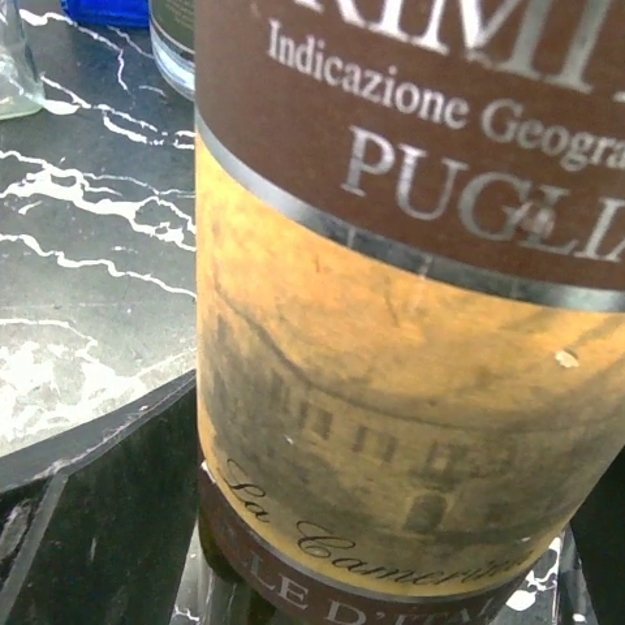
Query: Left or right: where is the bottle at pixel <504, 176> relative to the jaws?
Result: Right
